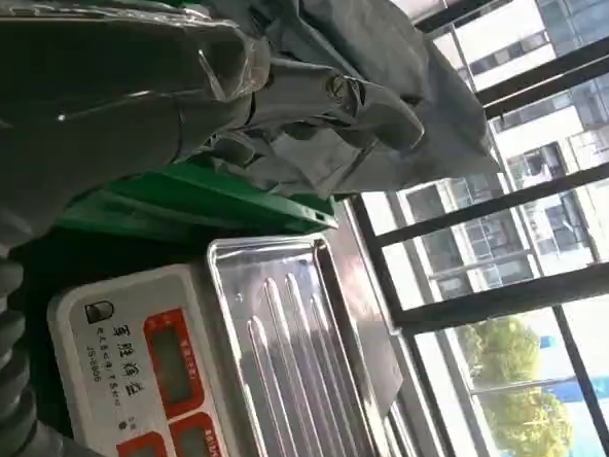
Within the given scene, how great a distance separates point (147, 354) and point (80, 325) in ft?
0.150

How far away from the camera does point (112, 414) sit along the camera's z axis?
0.269m

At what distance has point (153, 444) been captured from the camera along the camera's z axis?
276 millimetres

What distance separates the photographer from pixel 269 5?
25.5 centimetres

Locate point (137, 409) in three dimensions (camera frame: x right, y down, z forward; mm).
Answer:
(-106, 115, 277)

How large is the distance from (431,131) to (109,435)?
28.3cm

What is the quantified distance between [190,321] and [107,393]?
0.222 feet

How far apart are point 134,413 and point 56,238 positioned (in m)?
0.133

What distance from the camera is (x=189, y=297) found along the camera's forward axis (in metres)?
0.311

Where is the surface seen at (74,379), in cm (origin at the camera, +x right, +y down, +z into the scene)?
(-14.0, 9.2, 26.5)

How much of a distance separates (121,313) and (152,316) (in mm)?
20

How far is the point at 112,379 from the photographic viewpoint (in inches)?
10.81

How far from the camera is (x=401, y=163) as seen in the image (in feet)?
1.037

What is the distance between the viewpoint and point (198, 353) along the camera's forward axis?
0.304 m

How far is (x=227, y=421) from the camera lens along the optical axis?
11.88 inches

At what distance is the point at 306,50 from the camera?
26.3 cm

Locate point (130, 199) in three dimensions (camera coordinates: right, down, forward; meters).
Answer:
(-0.121, -0.020, 0.305)

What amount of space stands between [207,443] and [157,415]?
0.126ft
